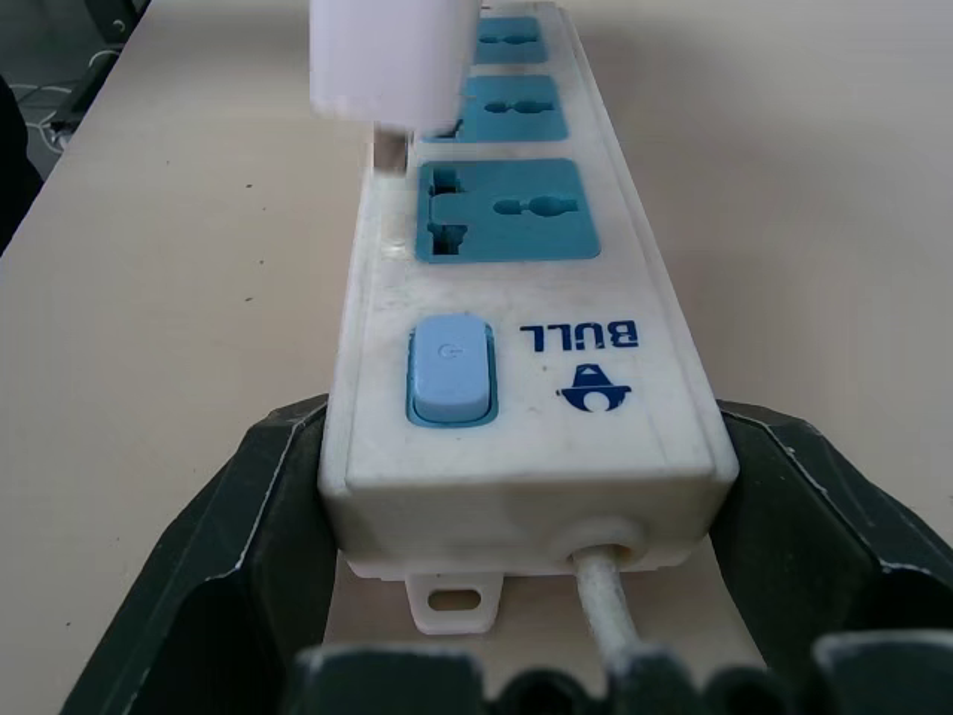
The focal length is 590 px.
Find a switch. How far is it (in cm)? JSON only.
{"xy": [448, 367], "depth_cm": 7.9}
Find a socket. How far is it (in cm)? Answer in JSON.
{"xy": [510, 210], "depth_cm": 10.9}
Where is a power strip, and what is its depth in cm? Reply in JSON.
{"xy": [512, 321], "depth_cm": 8.8}
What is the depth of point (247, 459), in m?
0.070
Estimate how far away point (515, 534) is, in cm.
7.8
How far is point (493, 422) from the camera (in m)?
0.077
